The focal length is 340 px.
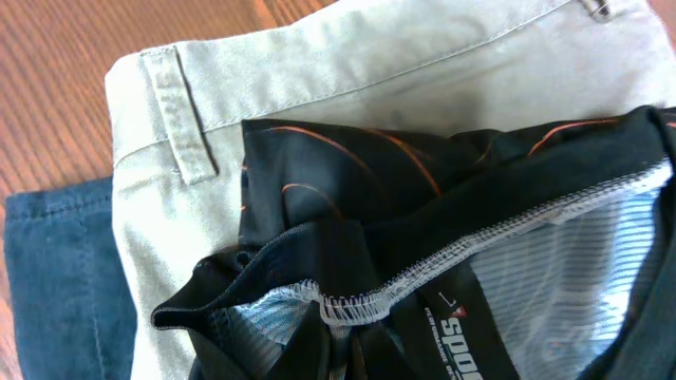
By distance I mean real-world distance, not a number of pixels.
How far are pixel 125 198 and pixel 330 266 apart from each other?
85 millimetres

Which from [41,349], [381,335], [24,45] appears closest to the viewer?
[381,335]

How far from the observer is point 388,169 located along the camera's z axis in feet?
0.401

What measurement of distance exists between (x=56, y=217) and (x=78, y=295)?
1.40 inches

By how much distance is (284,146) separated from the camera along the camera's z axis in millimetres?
125

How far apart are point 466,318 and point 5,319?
18.6 cm

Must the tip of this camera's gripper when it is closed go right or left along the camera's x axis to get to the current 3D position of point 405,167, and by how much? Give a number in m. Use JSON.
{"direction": "right", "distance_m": 0.024}

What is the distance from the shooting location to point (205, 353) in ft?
0.359

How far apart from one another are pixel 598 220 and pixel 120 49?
245 millimetres

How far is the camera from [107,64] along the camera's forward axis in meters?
0.179

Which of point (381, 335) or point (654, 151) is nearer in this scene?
point (381, 335)

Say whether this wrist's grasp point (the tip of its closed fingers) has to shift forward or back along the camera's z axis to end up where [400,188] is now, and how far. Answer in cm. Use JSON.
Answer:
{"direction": "forward", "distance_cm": 2.6}

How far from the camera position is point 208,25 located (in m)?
0.198

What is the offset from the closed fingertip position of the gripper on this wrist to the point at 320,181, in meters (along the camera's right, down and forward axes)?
(-0.006, -0.037, 0.023)

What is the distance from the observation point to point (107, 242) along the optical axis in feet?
0.487

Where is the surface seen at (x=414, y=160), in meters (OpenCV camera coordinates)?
(0.027, -0.011, 0.126)

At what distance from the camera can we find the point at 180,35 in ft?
0.630

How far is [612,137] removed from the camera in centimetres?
14.1

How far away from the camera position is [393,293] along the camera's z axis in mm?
101

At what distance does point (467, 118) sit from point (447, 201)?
0.057m

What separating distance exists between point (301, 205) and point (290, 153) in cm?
2.0

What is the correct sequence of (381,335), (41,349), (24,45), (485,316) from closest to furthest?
(381,335) → (485,316) → (41,349) → (24,45)

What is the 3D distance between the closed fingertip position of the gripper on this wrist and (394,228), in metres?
0.032

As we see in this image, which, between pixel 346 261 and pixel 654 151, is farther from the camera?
pixel 654 151

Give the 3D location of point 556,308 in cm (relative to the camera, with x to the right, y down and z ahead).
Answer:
(8.8, 4.8, 13.9)

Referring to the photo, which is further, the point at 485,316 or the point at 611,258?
the point at 611,258

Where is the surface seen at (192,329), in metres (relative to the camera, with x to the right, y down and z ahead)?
(-0.048, 0.045, 0.111)
